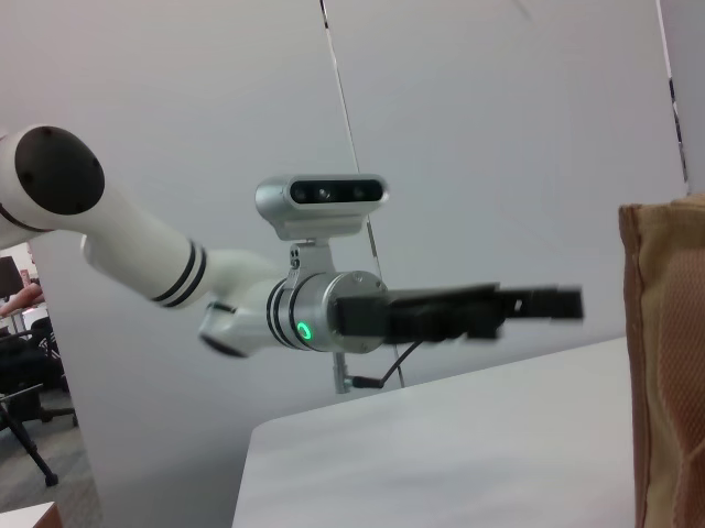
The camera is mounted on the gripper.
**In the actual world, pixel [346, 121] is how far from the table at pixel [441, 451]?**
About 40.6 cm

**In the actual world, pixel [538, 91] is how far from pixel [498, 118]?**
About 5.8 cm

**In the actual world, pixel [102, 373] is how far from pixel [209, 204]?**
About 24.7 cm

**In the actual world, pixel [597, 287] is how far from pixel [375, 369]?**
About 30.8 cm

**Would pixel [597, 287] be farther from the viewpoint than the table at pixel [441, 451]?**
Yes

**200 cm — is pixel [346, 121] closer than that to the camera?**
Yes

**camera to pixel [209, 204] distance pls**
About 80.8 cm

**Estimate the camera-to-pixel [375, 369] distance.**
About 85.9 cm

